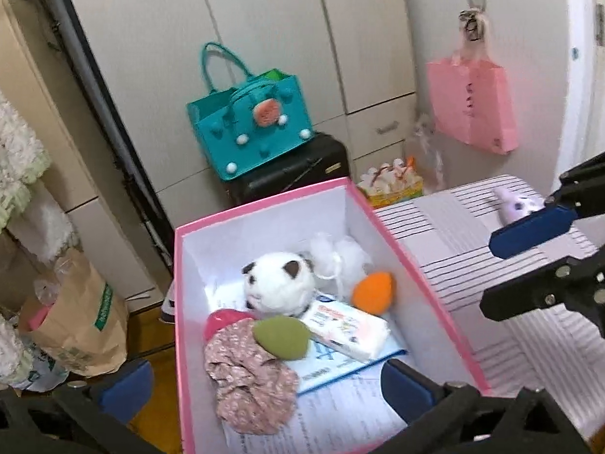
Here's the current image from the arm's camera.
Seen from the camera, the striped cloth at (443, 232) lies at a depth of 18 in.
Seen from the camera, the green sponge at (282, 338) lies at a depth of 13 in.
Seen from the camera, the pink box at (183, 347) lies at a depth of 11 in.
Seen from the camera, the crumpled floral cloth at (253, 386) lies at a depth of 13 in.
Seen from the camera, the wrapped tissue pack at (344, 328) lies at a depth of 13 in.
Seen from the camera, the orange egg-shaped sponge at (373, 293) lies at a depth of 14 in.
